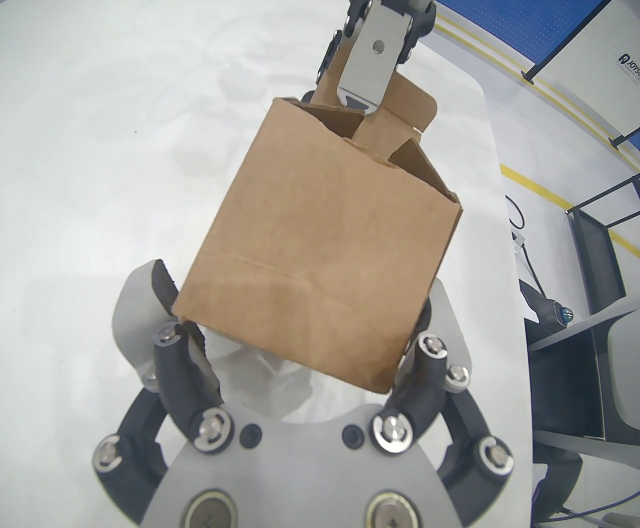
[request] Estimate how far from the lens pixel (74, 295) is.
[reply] roughly 5.0 inches
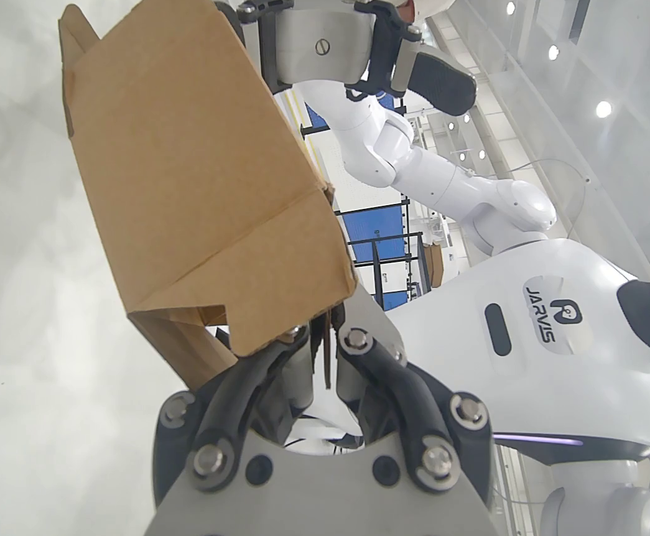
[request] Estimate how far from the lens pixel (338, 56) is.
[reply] roughly 6.5 inches
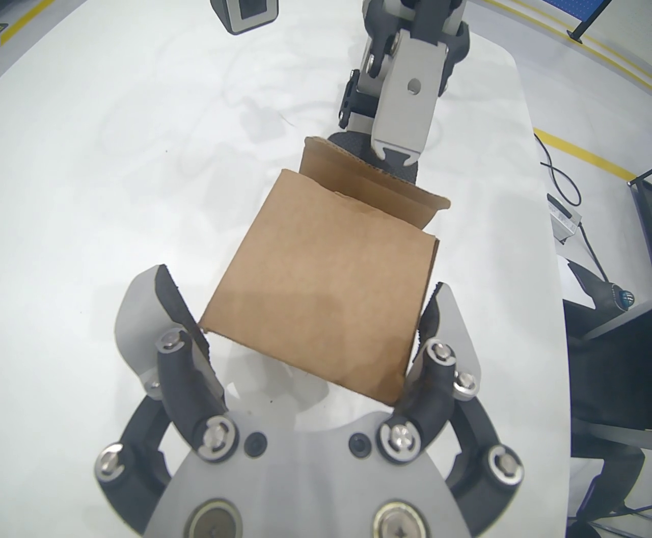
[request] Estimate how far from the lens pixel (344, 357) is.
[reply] roughly 3.7 inches
